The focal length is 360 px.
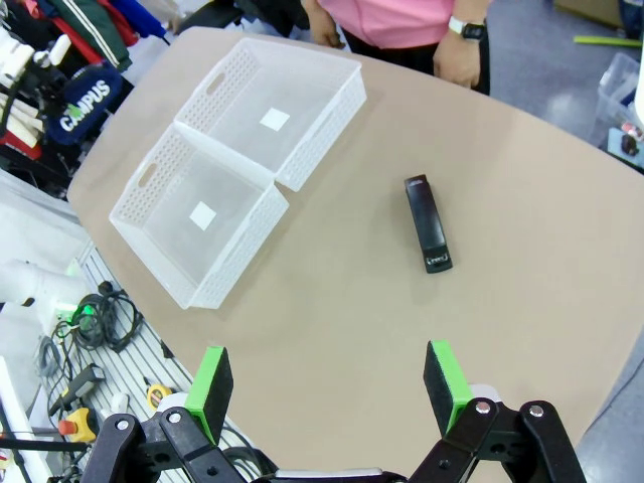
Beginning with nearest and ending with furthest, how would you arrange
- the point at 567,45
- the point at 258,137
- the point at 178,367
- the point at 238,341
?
1. the point at 238,341
2. the point at 258,137
3. the point at 178,367
4. the point at 567,45

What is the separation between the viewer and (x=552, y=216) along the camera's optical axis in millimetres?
394

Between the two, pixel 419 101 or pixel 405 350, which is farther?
pixel 419 101

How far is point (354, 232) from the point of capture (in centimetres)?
48.9

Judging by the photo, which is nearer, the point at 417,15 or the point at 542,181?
the point at 542,181

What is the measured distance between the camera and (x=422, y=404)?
390 millimetres

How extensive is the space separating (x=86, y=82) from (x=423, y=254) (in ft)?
2.34

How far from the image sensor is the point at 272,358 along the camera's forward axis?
0.48 metres

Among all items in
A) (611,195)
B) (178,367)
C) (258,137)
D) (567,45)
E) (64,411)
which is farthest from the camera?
(567,45)

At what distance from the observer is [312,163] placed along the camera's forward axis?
1.742 ft

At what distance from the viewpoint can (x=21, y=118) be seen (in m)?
1.33

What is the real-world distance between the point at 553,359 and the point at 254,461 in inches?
19.66

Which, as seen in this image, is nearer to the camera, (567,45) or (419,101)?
(419,101)

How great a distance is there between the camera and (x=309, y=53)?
53.7 cm

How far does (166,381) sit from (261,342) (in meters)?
0.35

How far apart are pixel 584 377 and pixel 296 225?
43.2 centimetres

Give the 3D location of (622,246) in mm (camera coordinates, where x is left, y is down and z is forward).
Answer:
(-373, -3, 346)

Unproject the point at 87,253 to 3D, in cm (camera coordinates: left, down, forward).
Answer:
(70.3, 1.3, 93.9)

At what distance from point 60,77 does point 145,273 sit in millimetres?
456

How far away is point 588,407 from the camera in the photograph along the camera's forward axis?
1.021 ft

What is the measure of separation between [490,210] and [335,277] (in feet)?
0.72

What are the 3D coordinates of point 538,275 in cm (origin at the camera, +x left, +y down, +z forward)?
(-25.7, 3.2, 38.3)

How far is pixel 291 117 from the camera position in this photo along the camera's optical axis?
594mm
